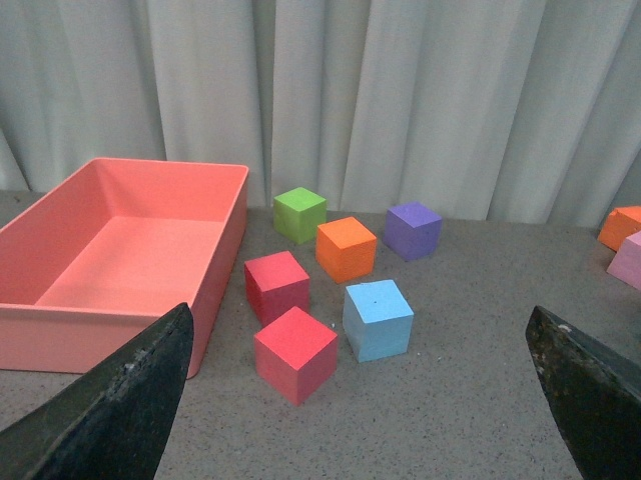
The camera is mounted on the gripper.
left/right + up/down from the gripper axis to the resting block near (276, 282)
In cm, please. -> It's 5.8 cm left and 19.6 cm down in the gripper's frame.
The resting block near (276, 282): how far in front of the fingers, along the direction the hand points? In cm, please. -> 29.4 cm more.
